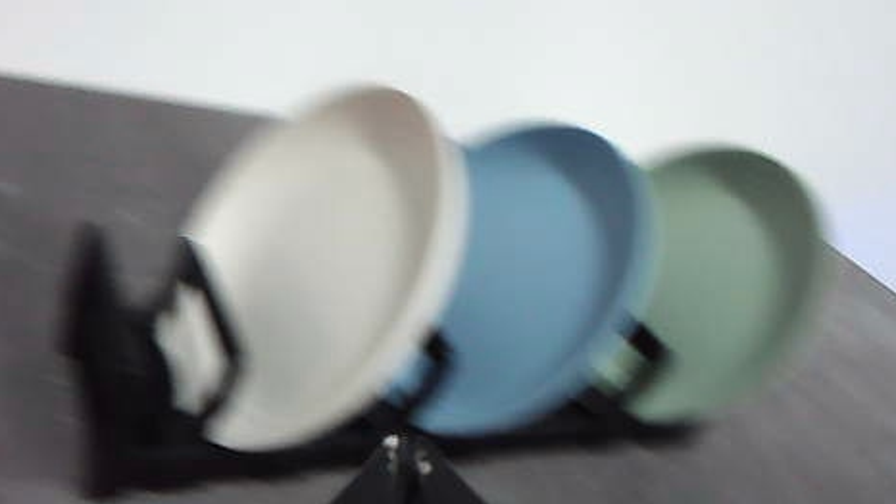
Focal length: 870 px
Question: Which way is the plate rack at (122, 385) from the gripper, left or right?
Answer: Left.

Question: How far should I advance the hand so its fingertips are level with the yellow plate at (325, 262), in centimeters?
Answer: 32.9 centimeters.

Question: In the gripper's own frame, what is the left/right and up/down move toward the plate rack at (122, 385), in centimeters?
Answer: 12.0 centimeters left, 9.5 centimeters down.

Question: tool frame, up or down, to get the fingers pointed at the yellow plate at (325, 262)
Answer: Down.

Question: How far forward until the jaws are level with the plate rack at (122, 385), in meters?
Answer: 0.219 meters.

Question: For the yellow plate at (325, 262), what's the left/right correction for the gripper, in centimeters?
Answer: 4.3 centimeters left.

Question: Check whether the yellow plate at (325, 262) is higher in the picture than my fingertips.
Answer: Yes.

